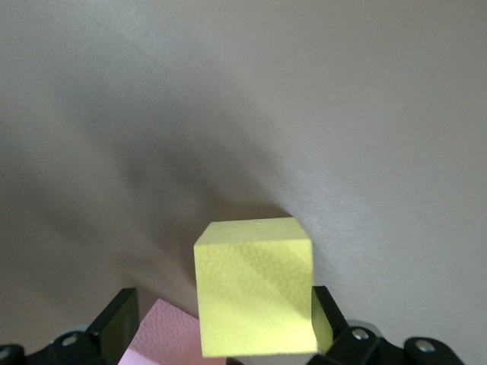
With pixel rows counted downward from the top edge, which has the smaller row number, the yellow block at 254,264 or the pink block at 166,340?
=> The yellow block
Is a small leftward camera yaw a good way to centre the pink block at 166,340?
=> Yes
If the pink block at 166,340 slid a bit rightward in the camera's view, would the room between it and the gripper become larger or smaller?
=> Smaller
